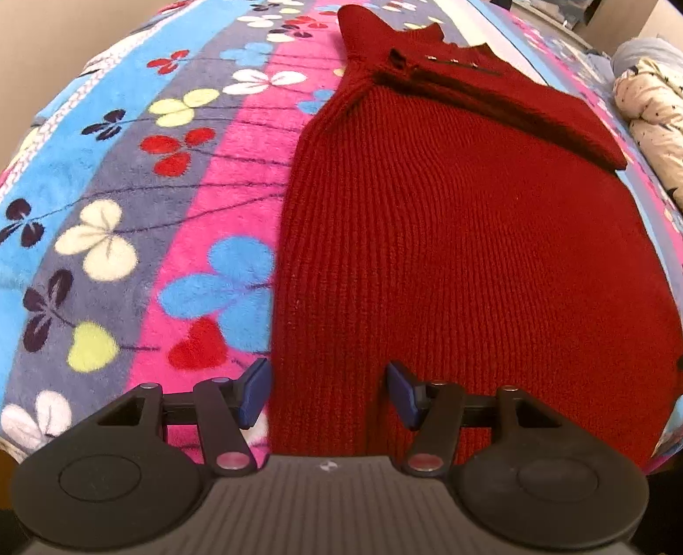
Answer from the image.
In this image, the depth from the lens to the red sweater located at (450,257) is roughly 21 cm.
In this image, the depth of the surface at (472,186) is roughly 25 cm.
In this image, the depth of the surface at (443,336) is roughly 19 cm.
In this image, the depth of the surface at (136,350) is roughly 16 cm.
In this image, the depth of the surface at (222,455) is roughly 6 cm.
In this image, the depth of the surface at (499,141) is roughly 30 cm.
